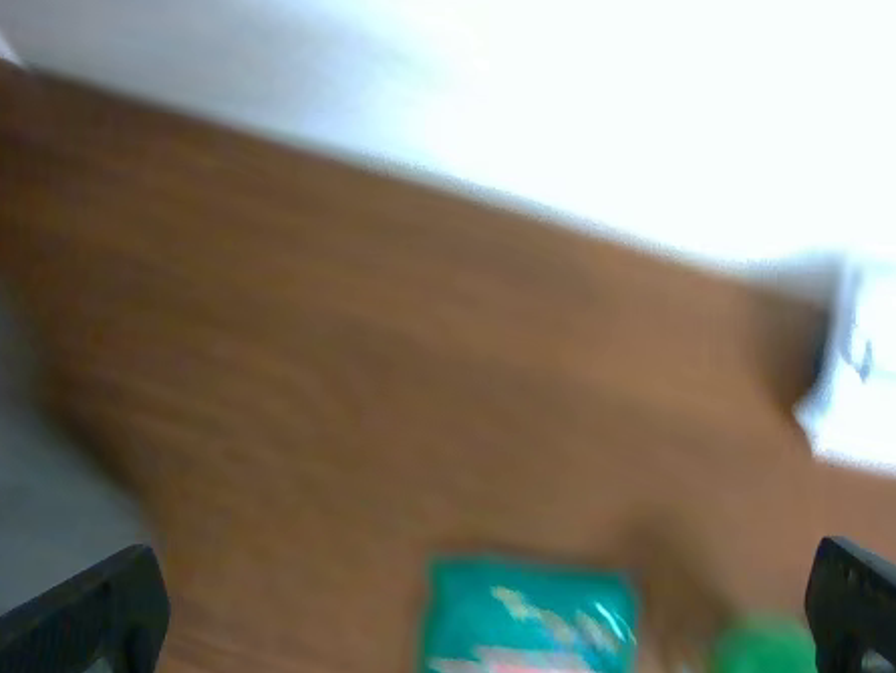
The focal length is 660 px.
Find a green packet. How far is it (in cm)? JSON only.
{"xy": [532, 625], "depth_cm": 42.5}
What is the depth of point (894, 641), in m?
0.07
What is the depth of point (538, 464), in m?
0.50
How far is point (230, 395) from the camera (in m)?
0.50
